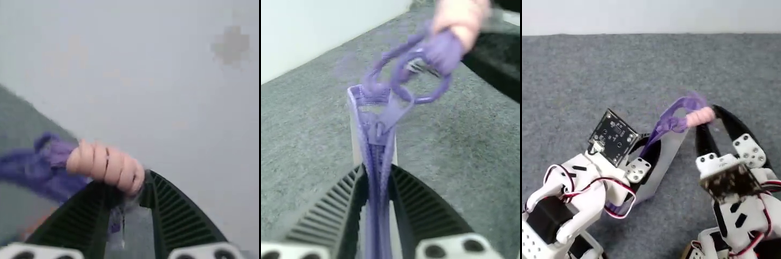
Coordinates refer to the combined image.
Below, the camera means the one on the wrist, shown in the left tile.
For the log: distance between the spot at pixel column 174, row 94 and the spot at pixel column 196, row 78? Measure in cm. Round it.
Approximately 5 cm.
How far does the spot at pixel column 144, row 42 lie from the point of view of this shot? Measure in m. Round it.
Somewhere near 0.48 m.
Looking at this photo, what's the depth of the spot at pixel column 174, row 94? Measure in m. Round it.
0.49 m or so.
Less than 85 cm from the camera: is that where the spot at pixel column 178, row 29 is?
Yep
